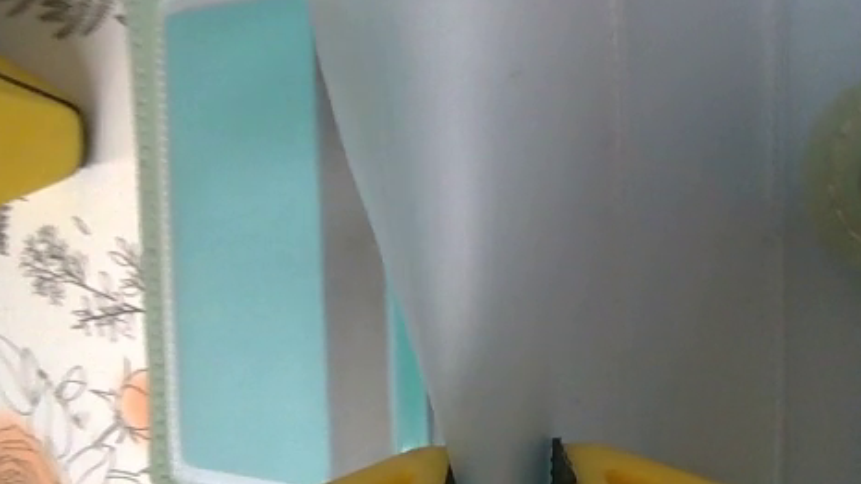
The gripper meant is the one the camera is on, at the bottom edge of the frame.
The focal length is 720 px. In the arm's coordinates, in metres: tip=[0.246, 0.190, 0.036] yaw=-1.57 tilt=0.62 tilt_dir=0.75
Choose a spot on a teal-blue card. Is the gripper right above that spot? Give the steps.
Teal-blue card: pixel (235, 241)
Going straight down, the gripper lands at: (515, 471)
Offset right in the image ≈ -0.059 m
Offset up in the image ≈ 0.029 m
Image right, in the arm's axes = (cos(yaw), sin(yaw)) = (cos(-1.57), sin(-1.57)) = (0.001, -1.000)
Image up, in the arm's axes = (-sin(yaw), cos(yaw)) = (1.000, 0.001)
Move = offset right × image right + offset up × image up = -0.059 × (0.001, -1.000) + 0.029 × (1.000, 0.001) = (0.029, 0.059) m
Goal = tip + move = (0.246, 0.190) + (0.029, 0.059) = (0.275, 0.249) m
Distance to move = √(0.029² + 0.059²) = 0.066 m
Lined up (within 0.02 m)? 0.066 ≥ 0.02, so no
